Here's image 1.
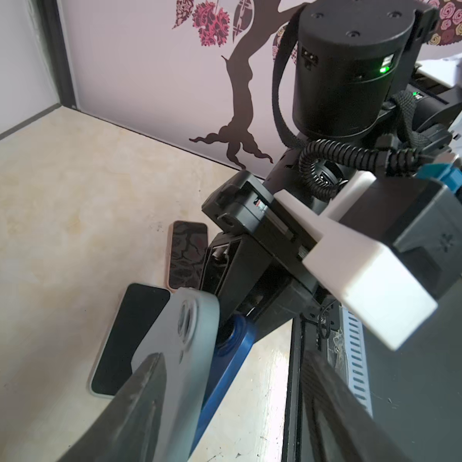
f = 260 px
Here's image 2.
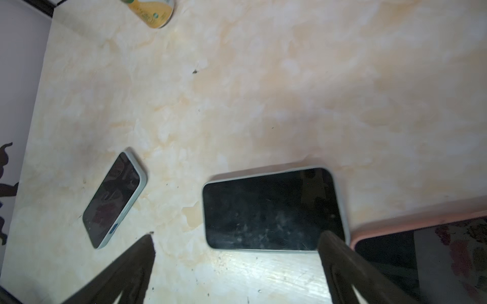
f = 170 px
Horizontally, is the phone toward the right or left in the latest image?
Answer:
Left.
